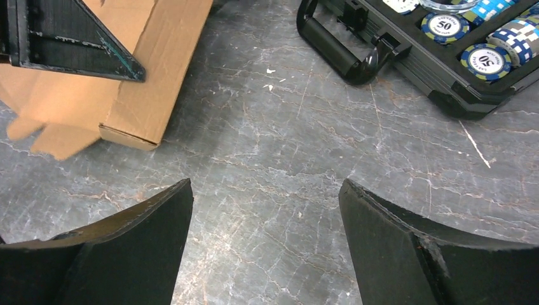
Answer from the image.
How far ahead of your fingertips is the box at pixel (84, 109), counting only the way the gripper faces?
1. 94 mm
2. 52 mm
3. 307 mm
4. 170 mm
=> 4
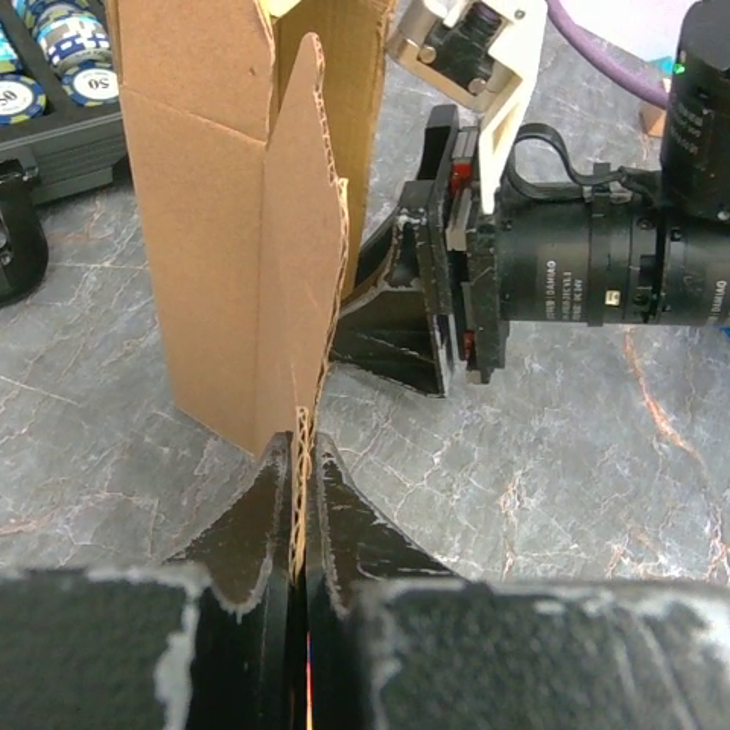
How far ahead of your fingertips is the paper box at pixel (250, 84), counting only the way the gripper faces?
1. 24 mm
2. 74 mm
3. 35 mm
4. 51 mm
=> 2
